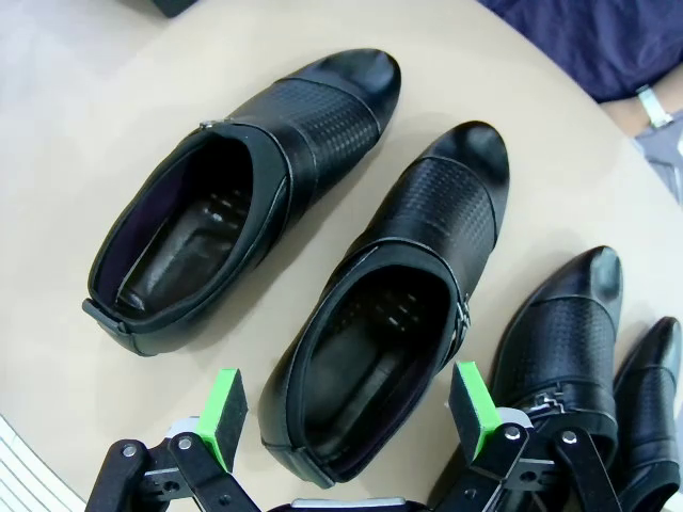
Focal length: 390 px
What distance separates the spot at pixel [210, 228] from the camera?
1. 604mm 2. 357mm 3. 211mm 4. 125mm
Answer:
3
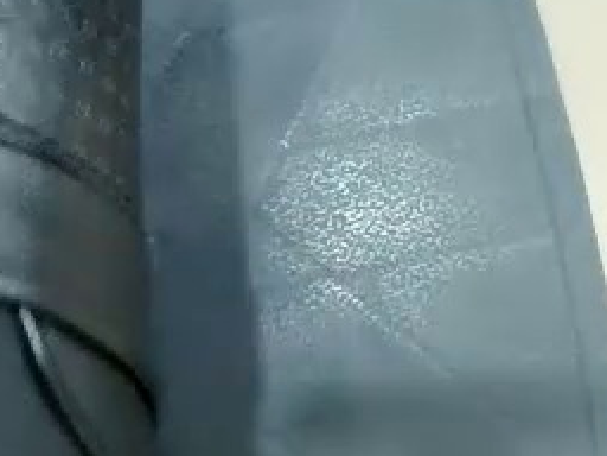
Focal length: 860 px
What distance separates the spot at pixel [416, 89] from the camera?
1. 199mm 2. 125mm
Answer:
1
